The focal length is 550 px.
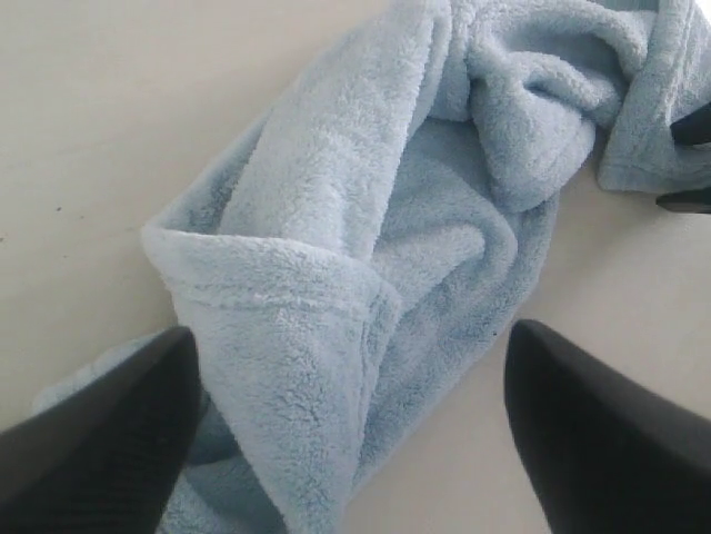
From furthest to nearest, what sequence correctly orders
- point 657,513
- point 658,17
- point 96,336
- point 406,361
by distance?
point 658,17
point 406,361
point 96,336
point 657,513

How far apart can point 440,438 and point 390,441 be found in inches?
1.16

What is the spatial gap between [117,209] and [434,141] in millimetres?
168

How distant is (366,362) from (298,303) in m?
0.05

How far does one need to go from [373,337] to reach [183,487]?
93 millimetres

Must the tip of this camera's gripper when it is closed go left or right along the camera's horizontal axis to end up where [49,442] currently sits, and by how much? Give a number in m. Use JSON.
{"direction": "left", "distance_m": 0.040}

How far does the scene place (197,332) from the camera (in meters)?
0.20

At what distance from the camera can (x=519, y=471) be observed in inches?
10.55

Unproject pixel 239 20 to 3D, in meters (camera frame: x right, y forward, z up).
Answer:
(-0.062, 0.299, 0.120)

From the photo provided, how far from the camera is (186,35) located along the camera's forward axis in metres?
0.28

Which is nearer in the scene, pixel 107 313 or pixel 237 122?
pixel 107 313

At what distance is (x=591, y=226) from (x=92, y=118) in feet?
0.93

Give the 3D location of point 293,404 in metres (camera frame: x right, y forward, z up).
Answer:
(-0.020, 0.182, -0.054)

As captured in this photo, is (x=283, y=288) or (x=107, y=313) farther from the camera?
(x=107, y=313)

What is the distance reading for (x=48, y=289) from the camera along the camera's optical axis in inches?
8.73

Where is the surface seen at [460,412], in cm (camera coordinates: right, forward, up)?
(5.2, 26.7, -8.3)

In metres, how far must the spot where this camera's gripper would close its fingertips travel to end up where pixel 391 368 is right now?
0.14

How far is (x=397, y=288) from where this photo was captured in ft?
0.83

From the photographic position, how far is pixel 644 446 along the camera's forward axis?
70 mm

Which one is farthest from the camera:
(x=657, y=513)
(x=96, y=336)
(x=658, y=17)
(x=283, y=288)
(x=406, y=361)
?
(x=658, y=17)

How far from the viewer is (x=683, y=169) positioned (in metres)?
0.34

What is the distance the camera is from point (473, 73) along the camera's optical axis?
0.27 meters

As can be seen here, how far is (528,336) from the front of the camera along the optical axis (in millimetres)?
107

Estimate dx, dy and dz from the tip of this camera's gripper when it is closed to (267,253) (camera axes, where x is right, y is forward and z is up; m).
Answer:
(-0.032, 0.070, 0.028)

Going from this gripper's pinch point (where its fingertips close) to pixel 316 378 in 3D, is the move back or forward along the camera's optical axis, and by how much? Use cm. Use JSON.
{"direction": "forward", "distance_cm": 6.8}

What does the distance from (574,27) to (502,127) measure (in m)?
0.07

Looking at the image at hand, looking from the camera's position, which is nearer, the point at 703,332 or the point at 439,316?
the point at 439,316
